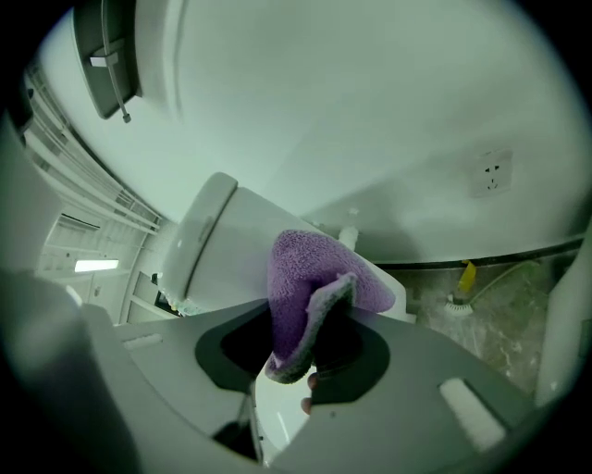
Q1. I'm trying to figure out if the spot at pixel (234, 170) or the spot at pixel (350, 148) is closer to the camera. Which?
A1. The spot at pixel (350, 148).

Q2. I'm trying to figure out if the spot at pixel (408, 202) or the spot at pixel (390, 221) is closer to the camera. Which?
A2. The spot at pixel (408, 202).

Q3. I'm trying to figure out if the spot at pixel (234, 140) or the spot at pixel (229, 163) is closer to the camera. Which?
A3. The spot at pixel (234, 140).

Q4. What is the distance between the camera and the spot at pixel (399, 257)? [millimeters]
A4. 459 mm.

